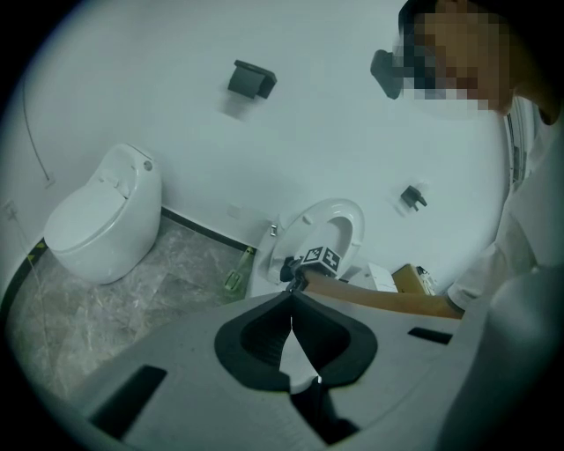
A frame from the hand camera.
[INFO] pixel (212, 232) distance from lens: 0.94 metres.
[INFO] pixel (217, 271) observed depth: 0.83 metres.
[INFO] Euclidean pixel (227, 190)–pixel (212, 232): 0.38 metres.
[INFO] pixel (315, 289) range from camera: 0.29 metres.
